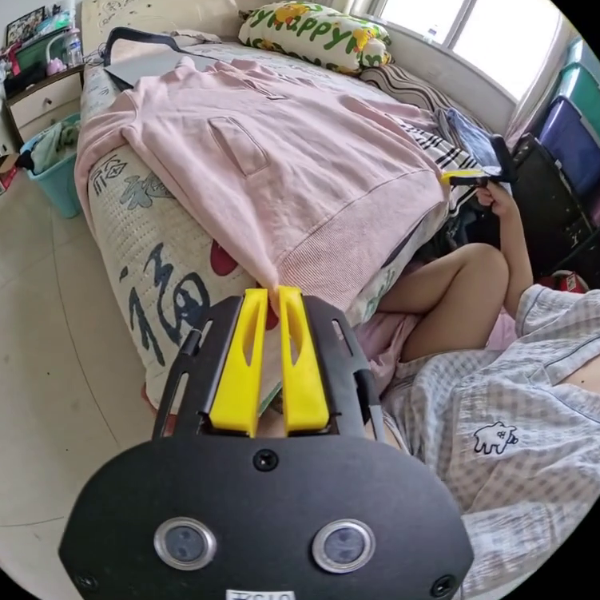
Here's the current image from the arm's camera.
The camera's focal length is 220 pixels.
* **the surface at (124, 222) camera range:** 8 in
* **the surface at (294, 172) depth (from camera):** 10 in
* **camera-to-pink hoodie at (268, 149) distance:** 10 in
